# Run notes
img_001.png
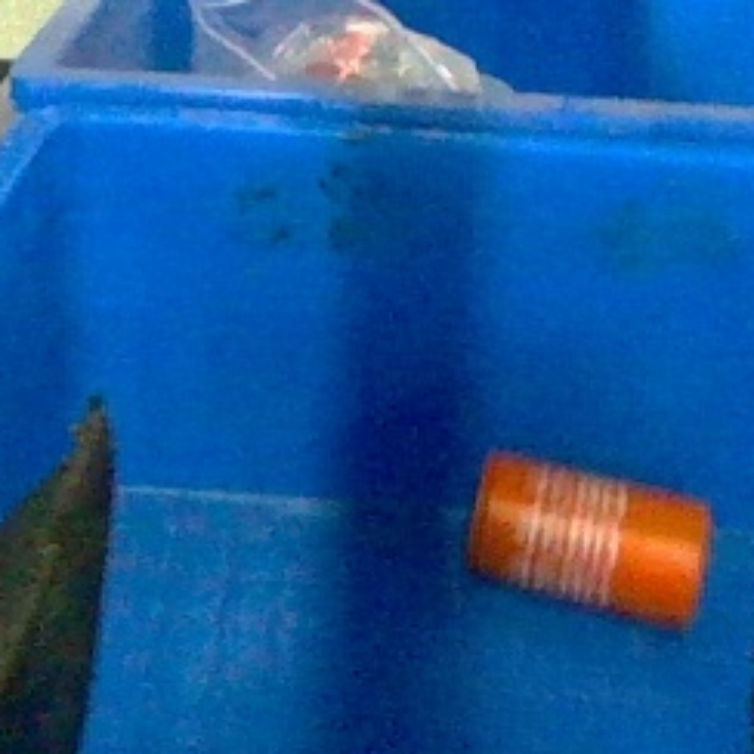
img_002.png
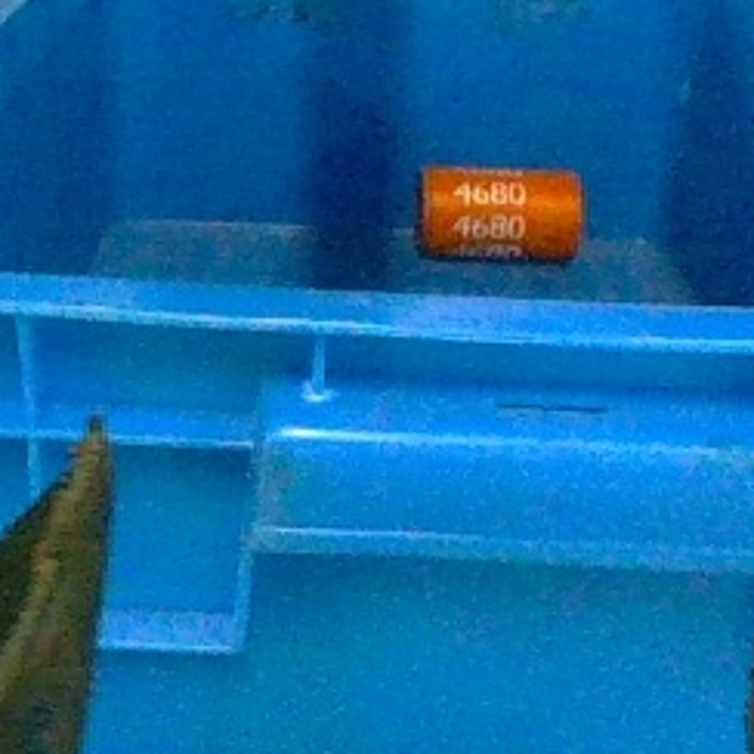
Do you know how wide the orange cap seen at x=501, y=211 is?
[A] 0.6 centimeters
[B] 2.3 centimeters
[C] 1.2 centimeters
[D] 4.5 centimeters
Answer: [D]
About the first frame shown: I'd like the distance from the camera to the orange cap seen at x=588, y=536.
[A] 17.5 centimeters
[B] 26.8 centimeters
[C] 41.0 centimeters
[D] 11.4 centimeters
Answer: [C]
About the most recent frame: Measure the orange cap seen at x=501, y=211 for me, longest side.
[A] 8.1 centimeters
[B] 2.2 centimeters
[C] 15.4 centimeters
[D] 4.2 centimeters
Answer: [A]
